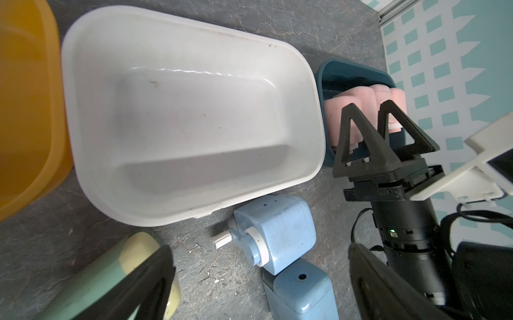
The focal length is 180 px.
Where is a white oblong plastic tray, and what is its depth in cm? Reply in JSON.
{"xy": [194, 111], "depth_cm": 21.9}
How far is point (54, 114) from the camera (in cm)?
11.2
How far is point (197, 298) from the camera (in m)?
0.201
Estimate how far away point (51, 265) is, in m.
0.148
